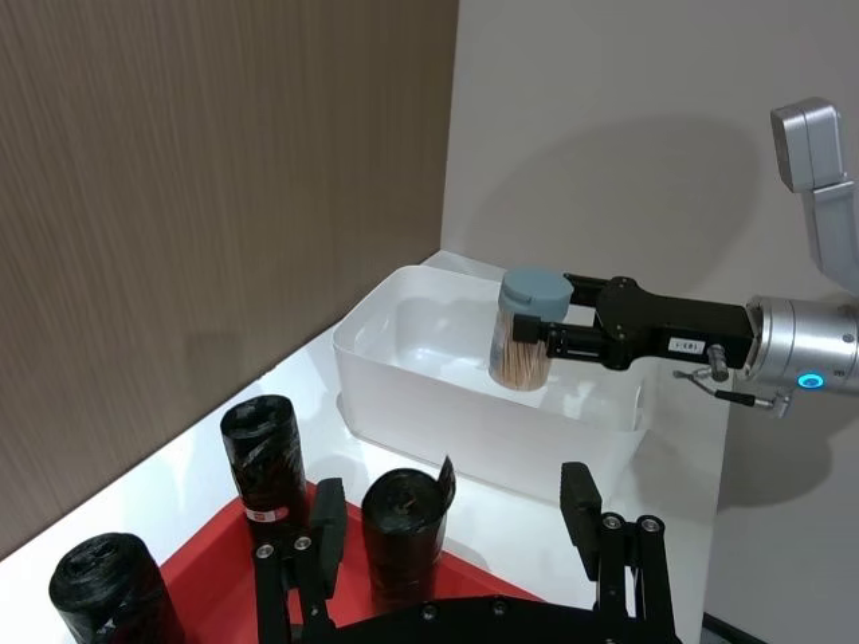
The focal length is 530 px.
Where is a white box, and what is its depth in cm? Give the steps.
Pixel: (422, 396)
Edges: (337, 329), (643, 434)
Size in pixels = √((643 − 337)² + (434 − 329)²) = 324 px
True size ≈ 29.1 cm
Depth = focal length × true size ÷ size in pixels = 530 × 29.1 ÷ 324 = 47.6 cm
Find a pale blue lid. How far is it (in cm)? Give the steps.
Pixel: (532, 291)
Edges: (502, 284), (567, 300)
Size in pixels = √((567 − 502)² + (300 − 284)²) = 67 px
True size ≈ 4.5 cm
Depth = focal length × true size ÷ size in pixels = 530 × 4.5 ÷ 67 = 35.6 cm
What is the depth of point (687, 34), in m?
0.628
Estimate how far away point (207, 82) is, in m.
0.444
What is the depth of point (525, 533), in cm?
46.6
